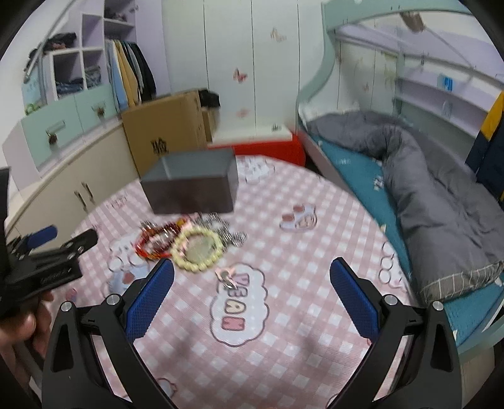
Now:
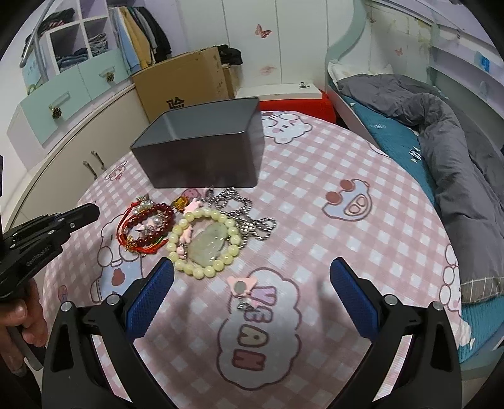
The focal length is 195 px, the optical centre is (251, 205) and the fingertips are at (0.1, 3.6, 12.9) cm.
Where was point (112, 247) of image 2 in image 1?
[121, 256]
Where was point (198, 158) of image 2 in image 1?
[191, 193]
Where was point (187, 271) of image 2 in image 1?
[187, 267]
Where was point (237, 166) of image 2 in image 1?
[219, 199]
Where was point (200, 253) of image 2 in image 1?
[195, 256]
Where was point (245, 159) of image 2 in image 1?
[225, 194]
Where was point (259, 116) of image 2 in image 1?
[234, 162]
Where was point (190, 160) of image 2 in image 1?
[184, 194]
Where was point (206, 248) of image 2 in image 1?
[199, 253]
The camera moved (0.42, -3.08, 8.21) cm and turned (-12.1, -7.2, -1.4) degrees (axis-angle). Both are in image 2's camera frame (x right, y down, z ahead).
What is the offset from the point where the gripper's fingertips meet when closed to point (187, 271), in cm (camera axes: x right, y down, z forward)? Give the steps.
Match in image 1: (187, 267)
Lens distortion: small
Without the rotation = (187, 267) rotated by (12.1, 7.2, 1.4) degrees = (214, 221)
Disparity in y = 221 - 271 = -50 px
Pixels from centre = 221 - 205 = 16 px
Depth = (focal length · move down - pixels from centre · move ahead) / disparity = (195 · (-3.08) - 16 · 8.21) / (-50) = (-600.6 - 131.36) / (-50) = -731.96 / (-50) = 14.6 cm
Right of the camera ≈ -5.1 cm
Down from the camera ≈ 5.4 cm
Offset = (right, down, depth) - fingertips = (-5.1, 5.4, 14.6) - (0.1, 3.6, 12.9) = (-5.2, 1.8, 1.7) cm
Would the fingertips close on that exact spot? no
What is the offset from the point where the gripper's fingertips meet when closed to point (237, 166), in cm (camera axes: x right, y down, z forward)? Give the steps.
Match in image 1: (219, 199)
Lens distortion: small
Without the rotation = (219, 199) rotated by (12.1, 7.2, 1.4) degrees = (244, 157)
Disparity in y = 157 - 166 = -9 px, too small to triangulate
Estimated depth ≈ 18.9 cm
Right of the camera = (x - centre x) · depth / focal length = (237 - 251) · 18.9 / 195 = -1.4 cm
Down from the camera = (y - centre y) · depth / focal length = (166 - 205) · 18.9 / 195 = -3.8 cm
Offset = (right, down, depth) - fingertips = (-1.4, -3.8, 18.9) - (0.1, 3.6, 12.9) = (-1.5, -7.4, 6.0) cm
Would the fingertips close on that exact spot? no
